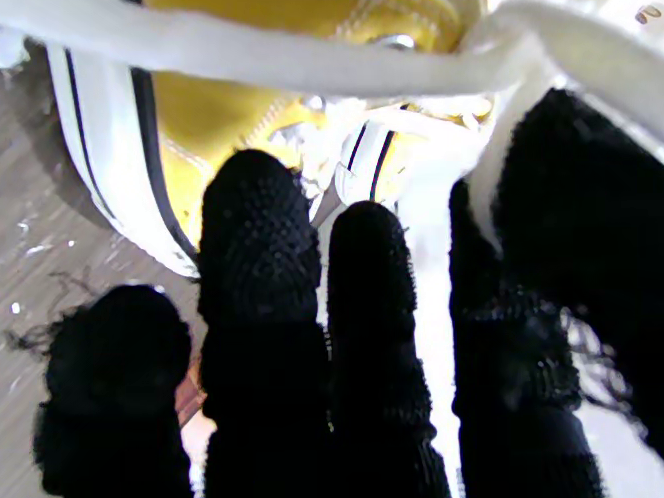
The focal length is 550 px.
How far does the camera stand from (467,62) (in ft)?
0.292

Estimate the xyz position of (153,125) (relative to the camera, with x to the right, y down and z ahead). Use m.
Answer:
(-0.039, -0.027, 0.119)

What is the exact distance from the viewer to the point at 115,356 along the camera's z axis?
0.084 meters

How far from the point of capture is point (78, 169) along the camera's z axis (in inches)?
6.06

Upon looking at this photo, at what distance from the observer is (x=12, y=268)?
0.177 metres

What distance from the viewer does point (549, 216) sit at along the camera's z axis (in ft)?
0.225

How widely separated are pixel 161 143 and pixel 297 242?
0.047 m

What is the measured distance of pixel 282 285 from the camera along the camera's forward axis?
0.095 metres

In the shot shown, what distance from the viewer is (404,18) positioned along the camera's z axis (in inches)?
3.45

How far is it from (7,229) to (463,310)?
0.435 feet

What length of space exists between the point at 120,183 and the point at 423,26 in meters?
0.089

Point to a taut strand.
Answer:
[38, 12]

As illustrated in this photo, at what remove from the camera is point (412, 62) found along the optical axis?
88mm

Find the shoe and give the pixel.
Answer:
[268,3]

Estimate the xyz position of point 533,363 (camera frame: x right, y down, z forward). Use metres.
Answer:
(0.039, 0.022, 0.104)

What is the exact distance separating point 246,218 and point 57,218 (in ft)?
0.360
